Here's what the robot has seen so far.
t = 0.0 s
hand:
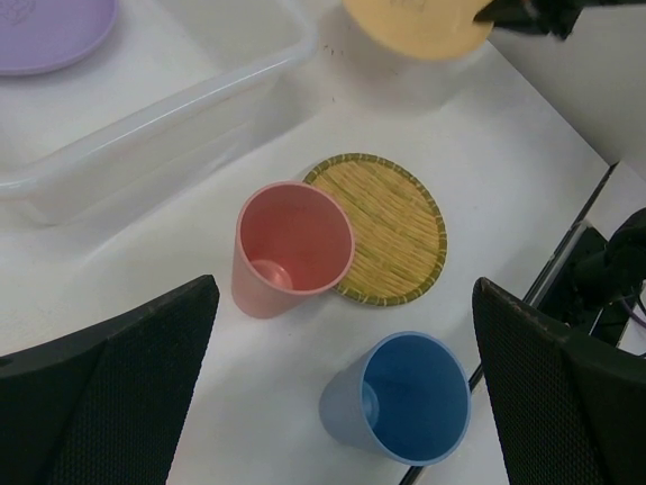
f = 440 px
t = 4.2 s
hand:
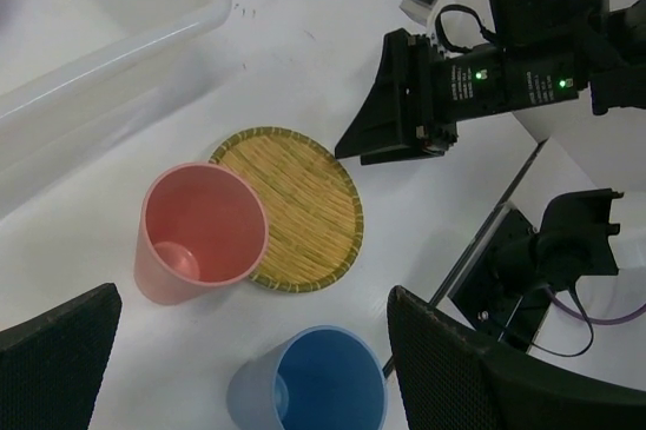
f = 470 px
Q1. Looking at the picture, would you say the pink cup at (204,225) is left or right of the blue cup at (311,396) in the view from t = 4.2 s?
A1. Left.

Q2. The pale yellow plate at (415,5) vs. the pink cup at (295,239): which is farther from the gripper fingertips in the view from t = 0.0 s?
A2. The pale yellow plate.

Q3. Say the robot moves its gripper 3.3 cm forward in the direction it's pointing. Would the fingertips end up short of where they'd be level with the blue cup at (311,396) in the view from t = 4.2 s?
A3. Yes.

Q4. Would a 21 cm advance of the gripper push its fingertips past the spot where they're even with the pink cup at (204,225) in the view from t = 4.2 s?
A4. Yes.

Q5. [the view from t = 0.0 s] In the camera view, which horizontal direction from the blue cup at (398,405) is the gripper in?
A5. Left.

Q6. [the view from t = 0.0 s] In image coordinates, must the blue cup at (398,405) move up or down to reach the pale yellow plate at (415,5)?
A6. Up.

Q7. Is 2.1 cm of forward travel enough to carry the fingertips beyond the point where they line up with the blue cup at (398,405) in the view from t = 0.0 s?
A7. No.

